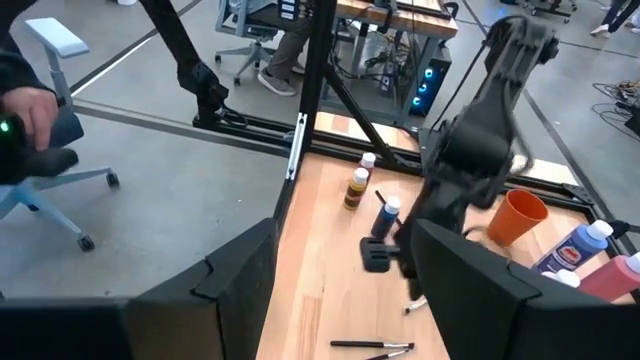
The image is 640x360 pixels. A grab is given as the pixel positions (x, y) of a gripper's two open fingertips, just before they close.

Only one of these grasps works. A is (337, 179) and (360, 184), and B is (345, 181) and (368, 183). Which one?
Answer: B

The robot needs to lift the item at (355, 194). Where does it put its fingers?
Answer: [[340, 179], [374, 188]]

